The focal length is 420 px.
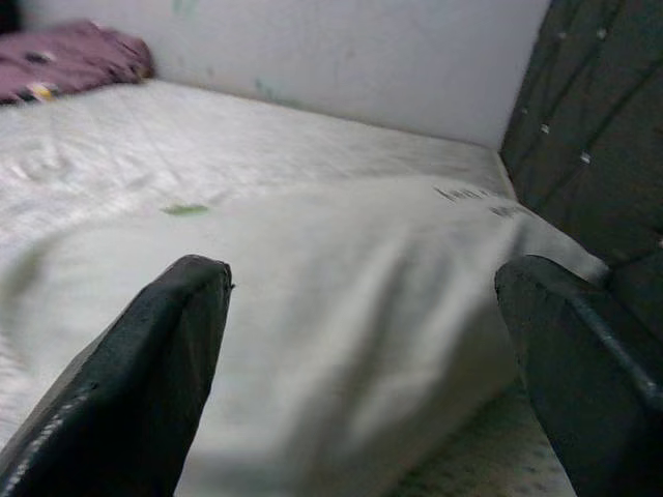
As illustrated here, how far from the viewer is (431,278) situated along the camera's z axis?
0.328m

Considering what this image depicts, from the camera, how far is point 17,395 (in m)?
0.360

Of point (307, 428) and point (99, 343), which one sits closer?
point (99, 343)

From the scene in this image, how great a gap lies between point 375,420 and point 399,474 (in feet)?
0.168

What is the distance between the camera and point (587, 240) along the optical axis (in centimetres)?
56.2

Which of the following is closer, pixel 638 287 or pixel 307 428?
pixel 307 428

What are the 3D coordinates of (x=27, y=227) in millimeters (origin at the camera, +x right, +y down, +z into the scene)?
(-426, -25, 591)

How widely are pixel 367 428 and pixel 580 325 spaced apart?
7.56 inches

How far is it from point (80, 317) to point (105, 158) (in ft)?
2.160

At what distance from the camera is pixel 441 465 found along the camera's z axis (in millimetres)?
353

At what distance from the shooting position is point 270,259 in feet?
1.001

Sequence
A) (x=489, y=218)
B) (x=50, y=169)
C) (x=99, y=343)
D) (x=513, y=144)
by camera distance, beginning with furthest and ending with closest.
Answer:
(x=513, y=144) → (x=50, y=169) → (x=489, y=218) → (x=99, y=343)

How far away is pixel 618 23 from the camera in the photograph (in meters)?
0.650

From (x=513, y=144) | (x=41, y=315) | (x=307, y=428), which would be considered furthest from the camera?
(x=513, y=144)

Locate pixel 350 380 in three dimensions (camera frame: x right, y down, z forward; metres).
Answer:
(0.011, 0.079, 0.247)

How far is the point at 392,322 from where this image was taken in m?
0.287

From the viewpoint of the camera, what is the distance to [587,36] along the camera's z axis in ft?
2.516

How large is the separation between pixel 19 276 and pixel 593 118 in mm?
765

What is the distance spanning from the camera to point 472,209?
0.436 m

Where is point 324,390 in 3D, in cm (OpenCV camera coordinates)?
(-0.4, 8.2, 23.6)

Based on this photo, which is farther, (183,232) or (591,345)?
(183,232)

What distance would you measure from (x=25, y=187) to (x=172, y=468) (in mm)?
791

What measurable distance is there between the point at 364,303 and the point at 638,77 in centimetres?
52.6
